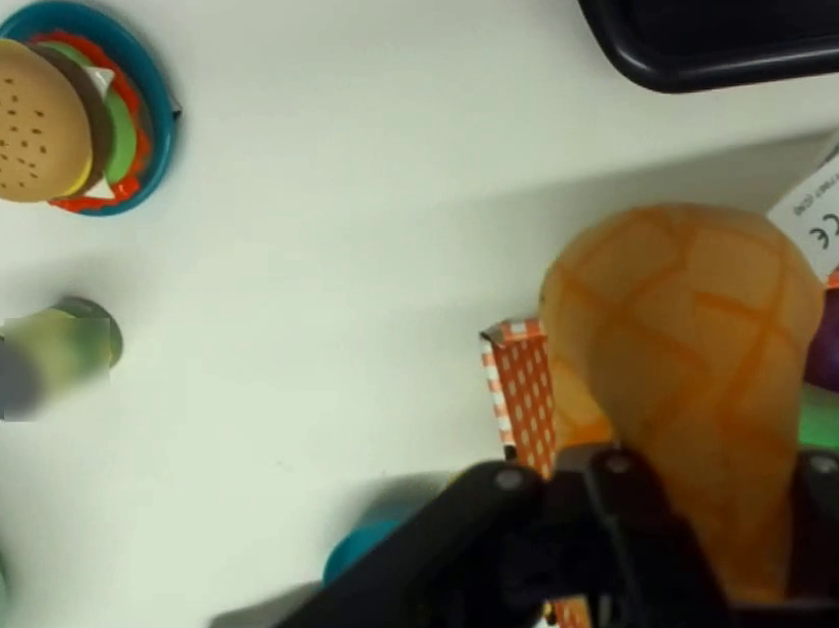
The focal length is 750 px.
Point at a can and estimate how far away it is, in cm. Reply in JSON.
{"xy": [53, 350], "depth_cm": 37.7}
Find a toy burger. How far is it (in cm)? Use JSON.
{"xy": [53, 99], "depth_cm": 31.8}
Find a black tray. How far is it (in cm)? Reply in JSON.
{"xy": [701, 27], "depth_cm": 32.8}
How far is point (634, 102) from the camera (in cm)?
34.8
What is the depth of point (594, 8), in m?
0.309
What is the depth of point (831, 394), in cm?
29.1
